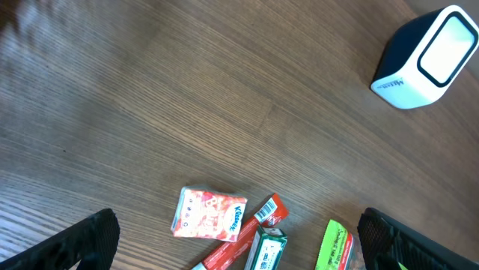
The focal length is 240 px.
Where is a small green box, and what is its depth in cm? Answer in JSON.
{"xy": [270, 240], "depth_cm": 28.0}
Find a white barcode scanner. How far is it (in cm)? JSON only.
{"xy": [431, 47], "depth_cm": 32.2}
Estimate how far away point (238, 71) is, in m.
0.303
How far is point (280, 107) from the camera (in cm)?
32.4
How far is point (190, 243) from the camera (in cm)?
28.4
